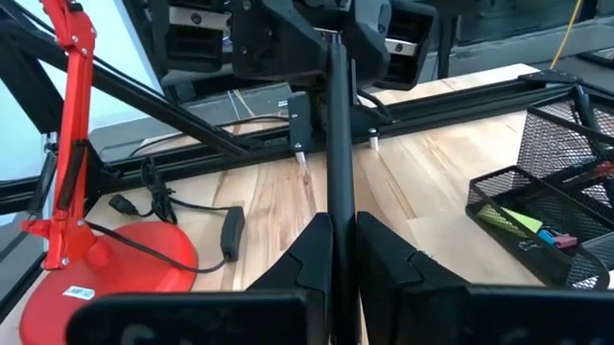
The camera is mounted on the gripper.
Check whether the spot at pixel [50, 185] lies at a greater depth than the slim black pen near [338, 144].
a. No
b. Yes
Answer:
b
